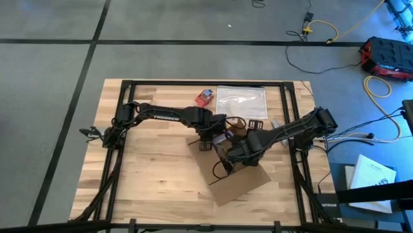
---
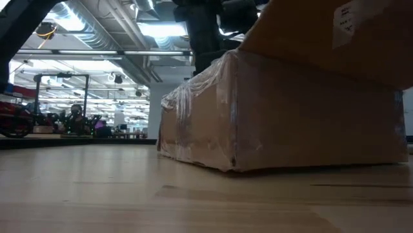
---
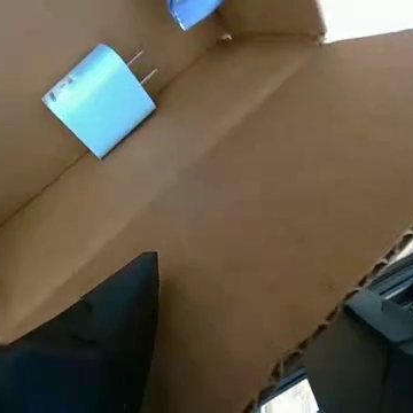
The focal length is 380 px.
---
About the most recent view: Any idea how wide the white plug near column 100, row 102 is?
The width across the white plug near column 100, row 102 works out to 44 millimeters.
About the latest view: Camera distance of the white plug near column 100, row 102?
The white plug near column 100, row 102 is at a depth of 194 millimeters.
